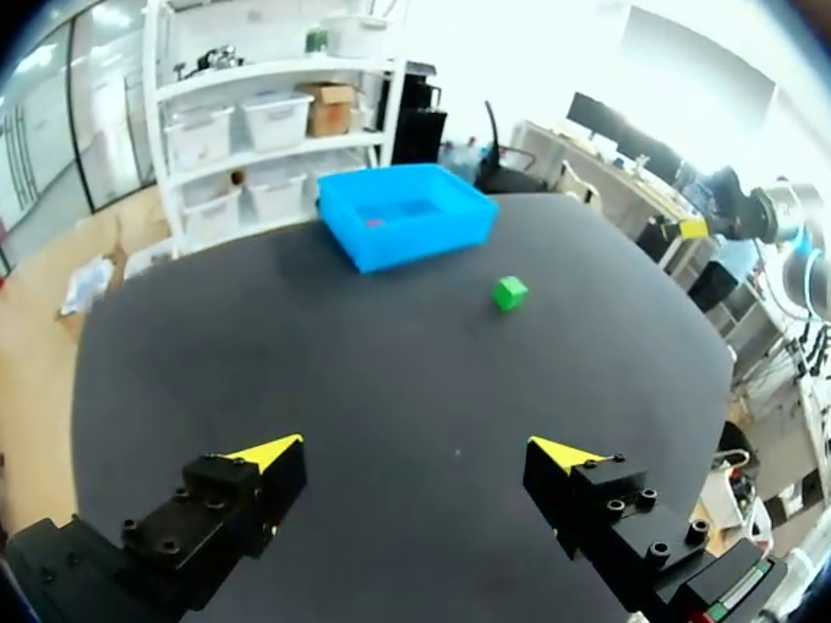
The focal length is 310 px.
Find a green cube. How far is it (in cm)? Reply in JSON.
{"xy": [509, 294], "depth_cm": 36.9}
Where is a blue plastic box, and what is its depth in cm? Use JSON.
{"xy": [412, 221], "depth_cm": 35.8}
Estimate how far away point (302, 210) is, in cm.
144.5
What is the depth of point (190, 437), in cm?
20.7
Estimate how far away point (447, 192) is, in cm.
50.0
